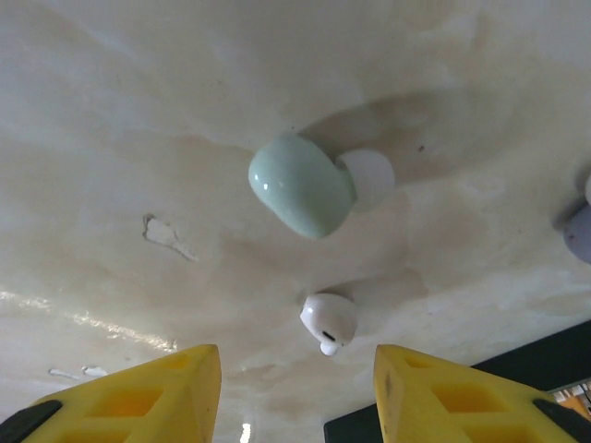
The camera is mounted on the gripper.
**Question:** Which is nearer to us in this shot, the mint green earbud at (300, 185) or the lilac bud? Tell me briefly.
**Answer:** The mint green earbud, by the look of it.

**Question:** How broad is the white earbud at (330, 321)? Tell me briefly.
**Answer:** 16mm, roughly.

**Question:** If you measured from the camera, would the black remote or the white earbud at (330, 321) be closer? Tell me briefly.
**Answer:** I'd say the white earbud.

